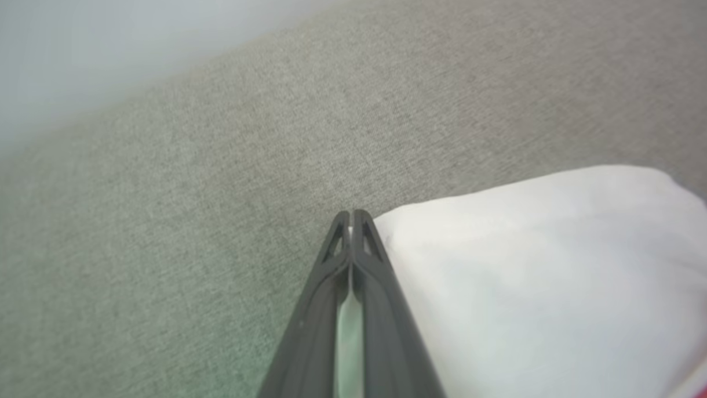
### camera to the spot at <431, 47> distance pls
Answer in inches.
6.3 inches

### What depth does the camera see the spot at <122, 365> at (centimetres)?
9.3 centimetres

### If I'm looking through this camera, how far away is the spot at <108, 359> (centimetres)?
9.4 centimetres

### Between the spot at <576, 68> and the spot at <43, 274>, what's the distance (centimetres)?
27.4 centimetres

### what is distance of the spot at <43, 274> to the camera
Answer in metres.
0.108 metres

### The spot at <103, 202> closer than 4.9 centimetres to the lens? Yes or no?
no

